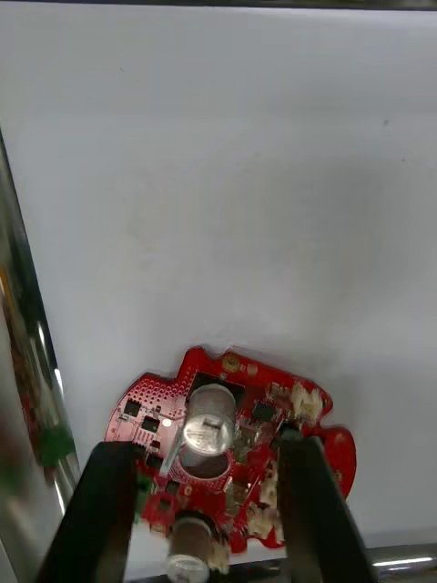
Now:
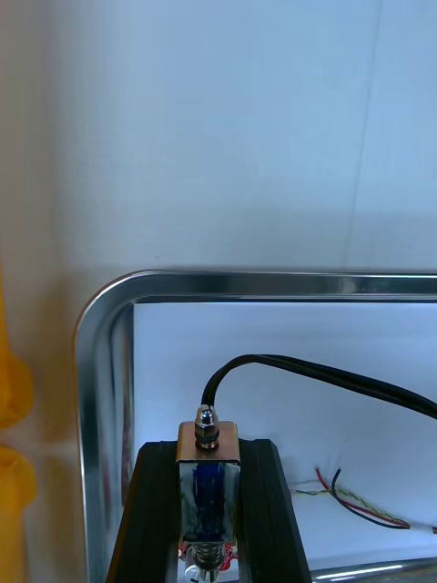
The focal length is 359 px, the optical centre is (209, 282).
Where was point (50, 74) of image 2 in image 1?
out of view
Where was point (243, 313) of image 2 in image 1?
[250, 47]
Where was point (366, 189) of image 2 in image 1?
out of view
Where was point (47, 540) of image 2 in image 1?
out of view
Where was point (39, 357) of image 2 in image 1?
out of view
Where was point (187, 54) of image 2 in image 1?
out of view
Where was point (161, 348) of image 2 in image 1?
[70, 141]
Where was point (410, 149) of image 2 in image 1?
out of view
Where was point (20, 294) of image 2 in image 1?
out of view
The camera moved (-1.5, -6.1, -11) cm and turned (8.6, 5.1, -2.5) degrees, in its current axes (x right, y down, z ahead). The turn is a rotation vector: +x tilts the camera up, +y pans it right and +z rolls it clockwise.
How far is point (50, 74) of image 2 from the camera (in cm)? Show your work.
Same point in image 1: out of view, so can't triangulate
Depth ≈ 16.5 cm
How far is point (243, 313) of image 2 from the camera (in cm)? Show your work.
Same point in image 1: (250, 47)
Lens distortion: small
Corrected for the turn = (250, 47) rotated by (-8.6, -5.1, 2.5) degrees = (224, 120)
Shift in y = 120 - 313 = -193 px
Pixels from centre = 120 - 282 = -162 px
Depth = (focal length × move down - pixels from centre × move ahead) / shift = (359 × (-6.1) - (-162) × (-11)) / (-193) = (-2189.9 - 1782) / (-193) = -3971.9 / (-193) = 20.6 cm
